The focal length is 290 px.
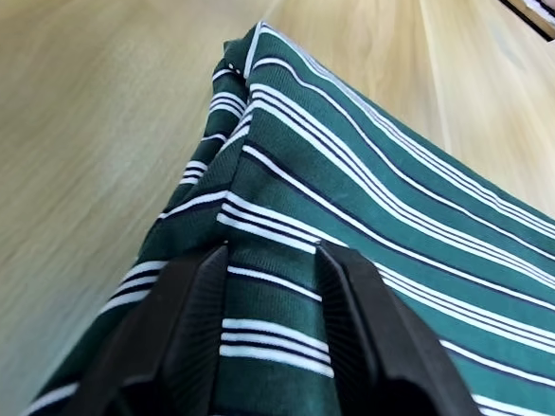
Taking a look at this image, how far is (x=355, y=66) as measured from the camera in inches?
8.42

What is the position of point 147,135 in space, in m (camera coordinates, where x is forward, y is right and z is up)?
(0.115, -0.052, 0.028)

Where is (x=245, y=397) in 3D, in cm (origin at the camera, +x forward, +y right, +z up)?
(7.8, -0.9, -5.3)

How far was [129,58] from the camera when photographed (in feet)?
0.432

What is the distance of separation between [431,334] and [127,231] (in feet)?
0.300

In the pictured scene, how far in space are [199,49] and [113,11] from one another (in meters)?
0.043

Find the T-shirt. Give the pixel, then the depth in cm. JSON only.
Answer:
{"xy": [350, 194], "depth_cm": 13.0}

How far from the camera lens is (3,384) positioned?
6.7 cm

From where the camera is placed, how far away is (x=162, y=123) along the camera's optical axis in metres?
0.120

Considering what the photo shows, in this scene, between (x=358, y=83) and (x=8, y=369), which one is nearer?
(x=8, y=369)

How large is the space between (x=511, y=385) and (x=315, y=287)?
111 millimetres

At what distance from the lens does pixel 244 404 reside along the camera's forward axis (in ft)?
0.254

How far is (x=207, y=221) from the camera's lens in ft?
0.304

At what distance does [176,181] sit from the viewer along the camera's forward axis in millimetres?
108

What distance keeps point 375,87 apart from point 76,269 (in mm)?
206

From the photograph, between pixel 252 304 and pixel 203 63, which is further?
pixel 203 63

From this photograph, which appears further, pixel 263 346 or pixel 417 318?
pixel 263 346

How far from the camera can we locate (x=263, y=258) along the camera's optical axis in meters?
0.096
